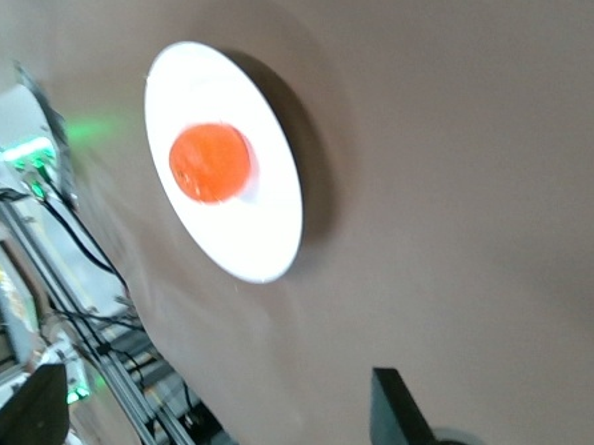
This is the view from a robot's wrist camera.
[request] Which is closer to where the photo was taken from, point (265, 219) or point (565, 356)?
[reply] Point (565, 356)
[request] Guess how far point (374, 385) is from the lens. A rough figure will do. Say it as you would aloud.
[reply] One hundred forty-two millimetres
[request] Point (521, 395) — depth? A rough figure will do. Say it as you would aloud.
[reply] Three hundred fifty-eight millimetres
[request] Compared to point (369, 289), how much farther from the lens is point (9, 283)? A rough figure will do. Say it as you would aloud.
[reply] One thousand two hundred forty-six millimetres
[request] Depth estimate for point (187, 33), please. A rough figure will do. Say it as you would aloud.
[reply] Four hundred sixty millimetres
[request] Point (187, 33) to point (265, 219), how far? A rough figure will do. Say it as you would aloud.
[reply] One hundred eighty-six millimetres
